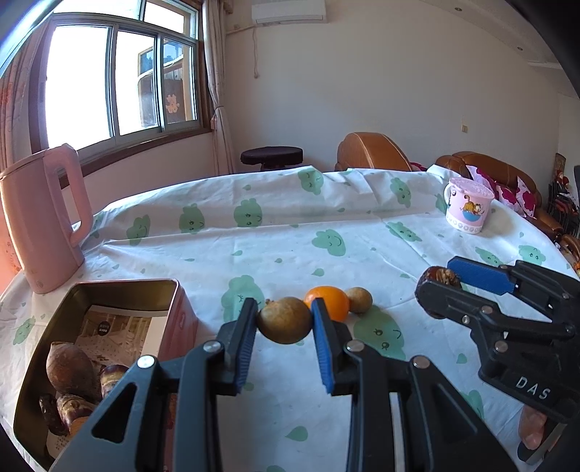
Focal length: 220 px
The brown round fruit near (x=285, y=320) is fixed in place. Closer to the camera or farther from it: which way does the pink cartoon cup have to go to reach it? closer
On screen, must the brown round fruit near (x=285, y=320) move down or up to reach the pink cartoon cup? up
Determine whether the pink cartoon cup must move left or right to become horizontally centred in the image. left
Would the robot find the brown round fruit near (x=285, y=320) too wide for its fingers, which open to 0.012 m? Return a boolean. true
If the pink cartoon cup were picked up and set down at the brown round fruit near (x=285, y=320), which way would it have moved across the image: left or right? left
